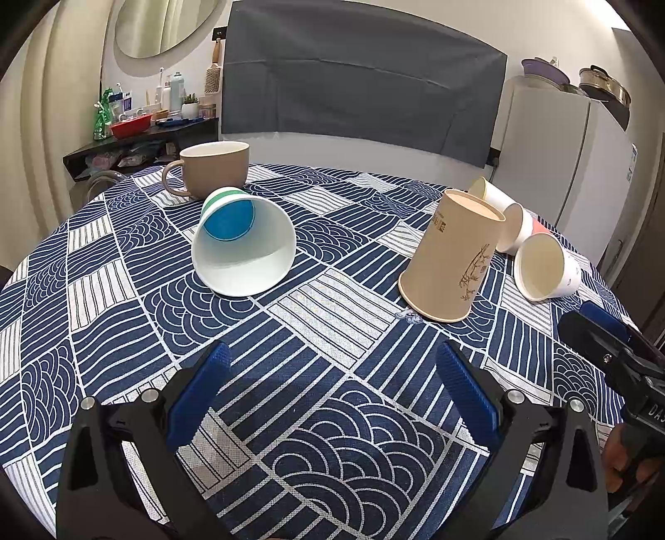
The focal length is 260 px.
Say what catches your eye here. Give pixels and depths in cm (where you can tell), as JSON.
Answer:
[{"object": "cluttered shelf", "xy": [137, 133], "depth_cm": 60.4}, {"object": "tan paper cup", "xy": [453, 258], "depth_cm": 16.3}, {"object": "fridge", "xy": [561, 158]}, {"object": "green band", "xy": [222, 195]}, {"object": "brown mug", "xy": [216, 168], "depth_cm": 27.8}]

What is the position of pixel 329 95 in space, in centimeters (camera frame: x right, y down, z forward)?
(-0.9, -66.1, 80.2)

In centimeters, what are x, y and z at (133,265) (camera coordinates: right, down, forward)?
(-18.7, -0.6, 18.9)

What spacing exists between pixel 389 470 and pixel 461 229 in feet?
0.492

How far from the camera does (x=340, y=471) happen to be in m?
0.097

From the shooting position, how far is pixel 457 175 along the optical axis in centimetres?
100.9

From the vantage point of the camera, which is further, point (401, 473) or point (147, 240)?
point (147, 240)

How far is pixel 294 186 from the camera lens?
38.2 cm

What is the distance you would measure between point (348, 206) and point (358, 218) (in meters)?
0.034

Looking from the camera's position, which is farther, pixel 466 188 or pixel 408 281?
pixel 466 188

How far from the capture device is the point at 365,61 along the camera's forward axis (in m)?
0.717

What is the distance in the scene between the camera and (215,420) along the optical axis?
108mm

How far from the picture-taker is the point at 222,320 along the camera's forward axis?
164 millimetres

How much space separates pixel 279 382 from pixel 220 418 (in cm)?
4.1

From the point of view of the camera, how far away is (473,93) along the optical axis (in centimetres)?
77.5

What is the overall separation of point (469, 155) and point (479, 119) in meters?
0.184

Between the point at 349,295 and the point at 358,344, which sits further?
the point at 349,295

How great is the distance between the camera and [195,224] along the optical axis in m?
0.257
